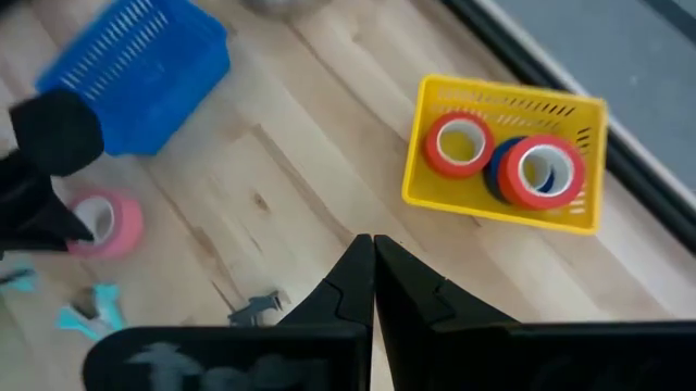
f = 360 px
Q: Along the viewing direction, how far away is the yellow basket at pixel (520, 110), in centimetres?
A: 31.8 cm
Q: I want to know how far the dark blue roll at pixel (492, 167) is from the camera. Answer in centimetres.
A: 31.1 cm
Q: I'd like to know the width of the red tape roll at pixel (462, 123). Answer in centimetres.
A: 5.9 cm
